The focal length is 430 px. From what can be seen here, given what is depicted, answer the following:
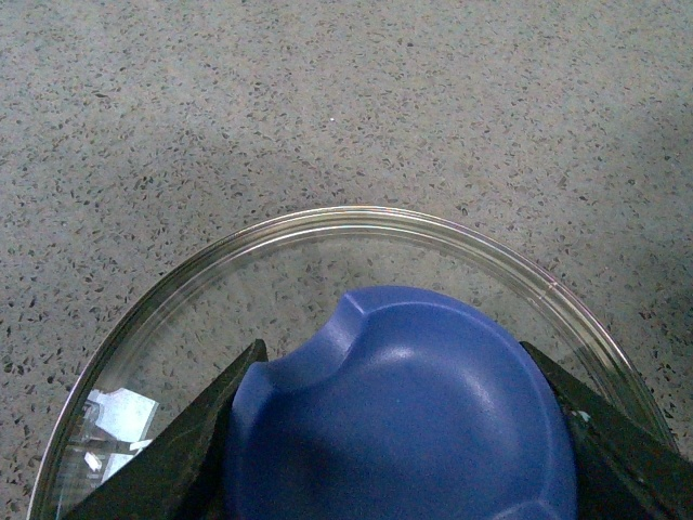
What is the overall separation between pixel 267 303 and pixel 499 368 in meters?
0.08

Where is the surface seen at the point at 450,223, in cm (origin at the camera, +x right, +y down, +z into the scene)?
(3.7, -1.5, 15.0)

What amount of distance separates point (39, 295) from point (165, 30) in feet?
0.50

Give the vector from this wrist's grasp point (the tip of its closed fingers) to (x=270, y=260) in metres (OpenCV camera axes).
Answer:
(-0.035, -0.023, 0.047)

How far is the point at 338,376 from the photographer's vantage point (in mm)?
79

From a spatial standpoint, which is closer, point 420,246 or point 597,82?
point 420,246

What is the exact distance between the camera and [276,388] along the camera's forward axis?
7.5 cm

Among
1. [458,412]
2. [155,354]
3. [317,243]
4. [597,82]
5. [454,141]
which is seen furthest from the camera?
[597,82]

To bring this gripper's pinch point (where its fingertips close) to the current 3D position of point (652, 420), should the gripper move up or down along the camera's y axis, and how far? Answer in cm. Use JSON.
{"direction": "down", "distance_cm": 2.2}

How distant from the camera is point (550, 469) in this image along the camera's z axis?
70 mm

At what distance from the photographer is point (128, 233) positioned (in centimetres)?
15.4

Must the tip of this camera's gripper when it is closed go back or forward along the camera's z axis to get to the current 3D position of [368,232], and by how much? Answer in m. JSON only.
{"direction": "forward", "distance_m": 0.052}

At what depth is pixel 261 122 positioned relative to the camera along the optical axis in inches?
7.34

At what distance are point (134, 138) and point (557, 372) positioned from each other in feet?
0.58

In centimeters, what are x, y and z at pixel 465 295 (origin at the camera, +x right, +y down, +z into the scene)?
(4.1, 1.0, 14.8)

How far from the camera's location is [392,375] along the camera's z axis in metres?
0.08

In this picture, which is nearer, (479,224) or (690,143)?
(479,224)

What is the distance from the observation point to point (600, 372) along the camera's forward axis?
130 millimetres

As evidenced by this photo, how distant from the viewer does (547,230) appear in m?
0.16

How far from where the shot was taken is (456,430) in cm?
7.8

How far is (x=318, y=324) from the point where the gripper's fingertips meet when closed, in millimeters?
44

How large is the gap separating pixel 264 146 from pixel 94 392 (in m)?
0.11

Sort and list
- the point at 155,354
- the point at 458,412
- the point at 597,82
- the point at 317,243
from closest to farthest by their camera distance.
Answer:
the point at 458,412, the point at 155,354, the point at 317,243, the point at 597,82

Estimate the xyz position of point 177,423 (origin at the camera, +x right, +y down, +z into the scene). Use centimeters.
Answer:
(-2.8, 2.6, 7.1)

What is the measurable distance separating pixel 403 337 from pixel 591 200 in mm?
132

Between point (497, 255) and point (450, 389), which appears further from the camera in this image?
point (497, 255)

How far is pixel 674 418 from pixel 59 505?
6.86 inches
